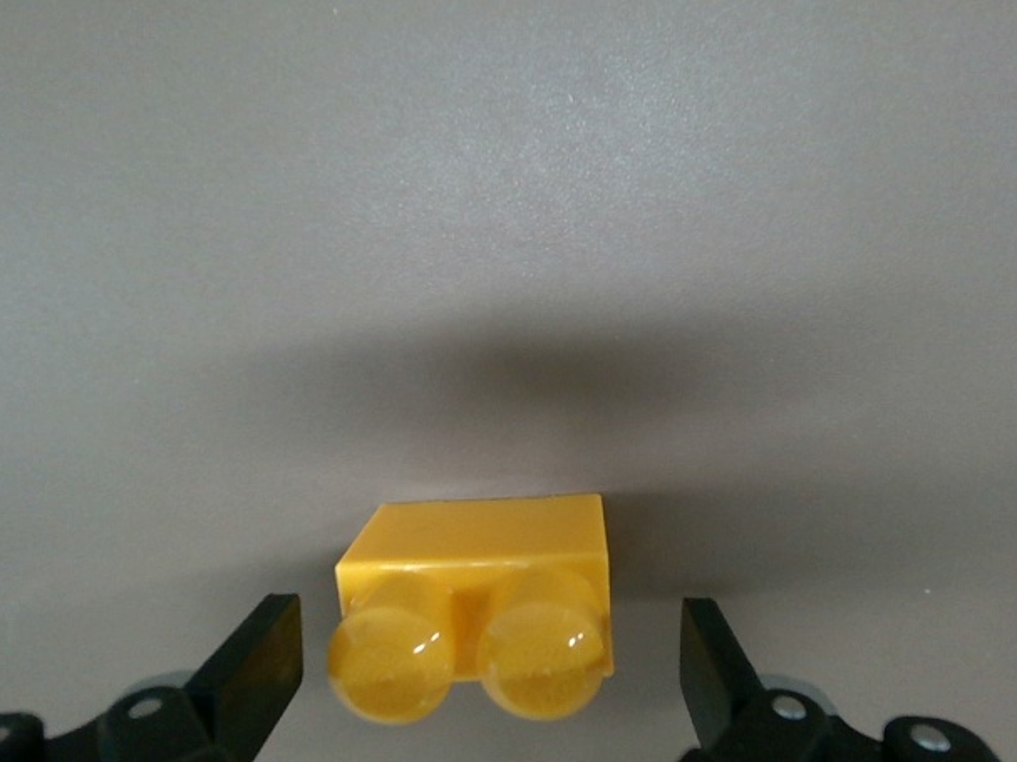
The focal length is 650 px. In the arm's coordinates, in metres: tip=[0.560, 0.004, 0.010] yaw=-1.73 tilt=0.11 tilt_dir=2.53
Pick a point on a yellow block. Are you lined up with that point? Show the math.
Yellow block: at (478, 612)
Going straight down, the gripper lands at: (493, 612)
Offset right in the picture ≈ -0.002 m
Offset up in the picture ≈ 0.010 m
Picture right, in the arm's axes = (cos(yaw), sin(yaw)) = (cos(-1.73), sin(-1.73)) = (-0.159, -0.987)
Picture up, in the arm's axes = (-sin(yaw), cos(yaw)) = (0.987, -0.159)
Move = offset right × picture right + offset up × picture up = -0.002 × (-0.159, -0.987) + 0.010 × (0.987, -0.159) = (0.010, 0.000) m
Goal = tip + move = (0.560, 0.004) + (0.010, 0.000) = (0.570, 0.004) m
Length of the move = √(0.010² + 0.000²) = 0.010 m
Lined up (within 0.02 m)? 0.010 < 0.02, so yes
